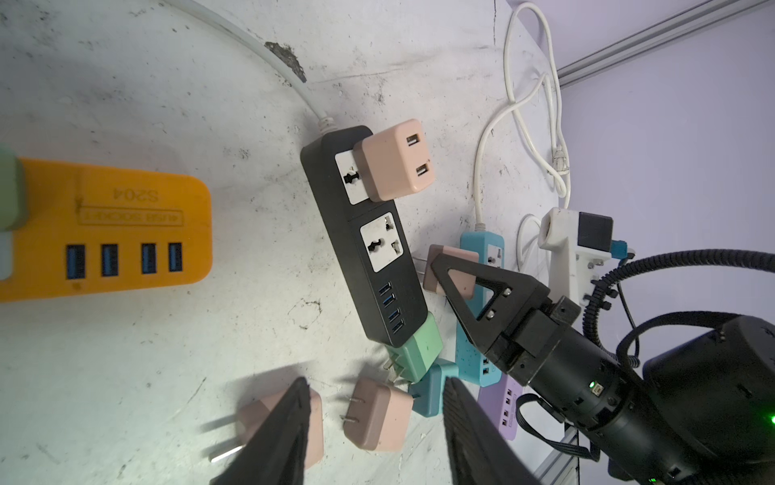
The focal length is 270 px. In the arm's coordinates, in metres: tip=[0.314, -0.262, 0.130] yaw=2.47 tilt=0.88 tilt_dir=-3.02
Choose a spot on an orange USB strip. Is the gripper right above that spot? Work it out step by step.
Orange USB strip: at (117, 229)
Going straight down, the gripper lands at: (267, 338)
Offset right in the image ~ -0.075 m
Offset up in the image ~ 0.057 m
Image right, in the arm's axes = (cos(yaw), sin(yaw)) = (cos(2.47), sin(2.47)) = (-0.783, 0.622)
Image up, in the arm's axes = (-sin(yaw), cos(yaw)) = (-0.622, -0.783)
Move = offset right * image right + offset up * image up = -0.075 * (-0.783, 0.622) + 0.057 * (-0.622, -0.783) = (0.023, -0.091) m
Target = tip + move = (0.314, -0.262) + (0.023, -0.091) = (0.337, -0.353) m
Distance to move = sqrt(0.023**2 + (-0.091)**2) = 0.094 m
Lined up (within 0.02 m)? 0.094 >= 0.02, so no
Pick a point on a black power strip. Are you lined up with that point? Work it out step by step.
Black power strip: at (364, 228)
Going straight down, the gripper lands at: (267, 338)
Offset right in the image ~ 0.054 m
Offset up in the image ~ 0.070 m
Image right, in the arm's axes = (cos(yaw), sin(yaw)) = (cos(2.47), sin(2.47)) = (-0.783, 0.622)
Image up, in the arm's axes = (-sin(yaw), cos(yaw)) = (-0.622, -0.783)
Move = offset right * image right + offset up * image up = 0.054 * (-0.783, 0.622) + 0.070 * (-0.622, -0.783) = (-0.086, -0.021) m
Target = tip + move = (0.314, -0.262) + (-0.086, -0.021) = (0.228, -0.283) m
Distance to move = sqrt((-0.086)**2 + (-0.021)**2) = 0.089 m
Lined up (within 0.02 m)? 0.089 >= 0.02, so no
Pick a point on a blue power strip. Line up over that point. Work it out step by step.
Blue power strip: at (485, 243)
Going straight down, the gripper lands at: (267, 338)
Offset right in the image ~ 0.224 m
Offset up in the image ~ 0.070 m
Image right, in the arm's axes = (cos(yaw), sin(yaw)) = (cos(2.47), sin(2.47)) = (-0.783, 0.622)
Image up, in the arm's axes = (-sin(yaw), cos(yaw)) = (-0.622, -0.783)
Move = offset right * image right + offset up * image up = 0.224 * (-0.783, 0.622) + 0.070 * (-0.622, -0.783) = (-0.219, 0.085) m
Target = tip + move = (0.314, -0.262) + (-0.219, 0.085) = (0.095, -0.177) m
Distance to move = sqrt((-0.219)**2 + 0.085**2) = 0.235 m
Lined up before moving (within 0.02 m)? 0.235 >= 0.02, so no
